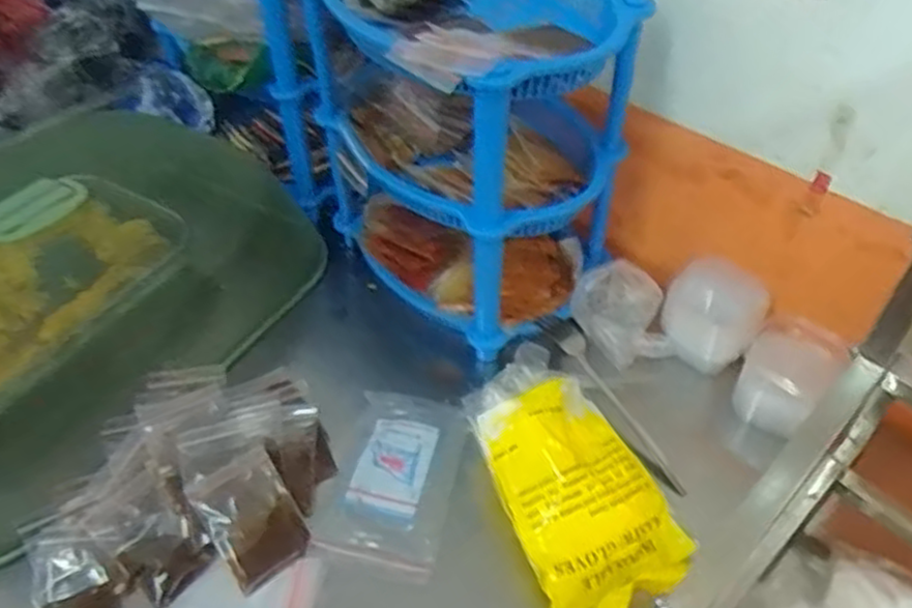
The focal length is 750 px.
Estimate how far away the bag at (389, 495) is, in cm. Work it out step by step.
Endpoints: (411, 396), (367, 562)
Physical size ≈ 14.3 cm
Size in pixels = √((411 − 367)² + (562 − 396)²) = 172 px
Distance = focal length × physical size / size in pixels = 750 × 14.3 / 172 = 62.4 cm
